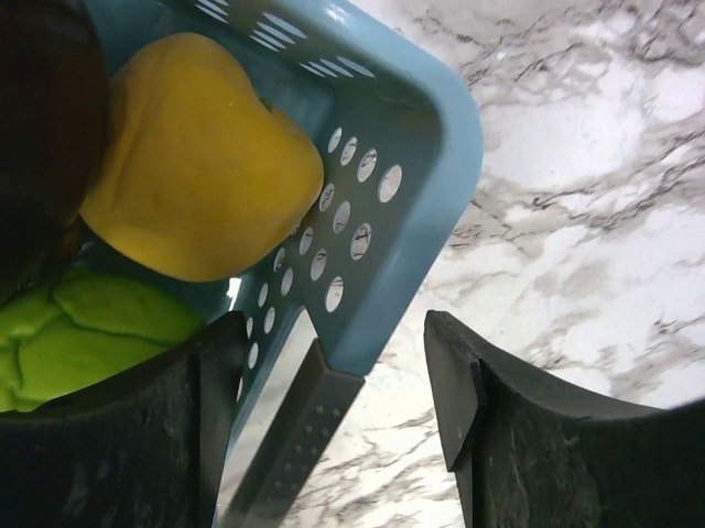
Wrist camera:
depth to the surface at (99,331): 11.9 cm
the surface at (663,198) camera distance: 21.2 cm
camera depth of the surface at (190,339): 11.4 cm
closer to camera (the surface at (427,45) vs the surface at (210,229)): the surface at (210,229)
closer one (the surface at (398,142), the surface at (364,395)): the surface at (398,142)
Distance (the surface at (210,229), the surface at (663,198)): 21.7 cm
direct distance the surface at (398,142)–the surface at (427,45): 7.9 cm
